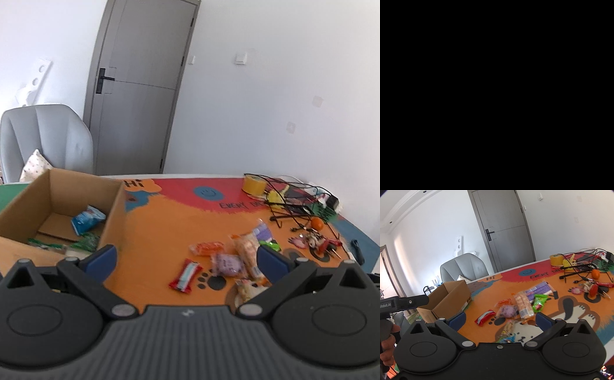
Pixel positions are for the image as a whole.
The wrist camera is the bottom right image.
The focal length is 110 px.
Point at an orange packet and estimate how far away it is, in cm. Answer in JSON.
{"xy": [503, 302], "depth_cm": 36.4}
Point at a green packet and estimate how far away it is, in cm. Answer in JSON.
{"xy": [539, 302], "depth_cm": 30.2}
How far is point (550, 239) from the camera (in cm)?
122.7
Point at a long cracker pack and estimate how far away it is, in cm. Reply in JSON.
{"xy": [524, 305], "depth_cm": 29.8}
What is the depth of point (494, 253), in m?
2.031
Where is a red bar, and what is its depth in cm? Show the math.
Location: (484, 317)
Edge pixels: (477, 324), (493, 310)
Span in the image = √((493 - 477)² + (324 - 310)²) = 21 px
Actual span ≈ 6.9 cm
Depth = focal length × actual span / span in the image = 110 × 6.9 / 21 = 36.1 cm
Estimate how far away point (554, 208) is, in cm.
80.7
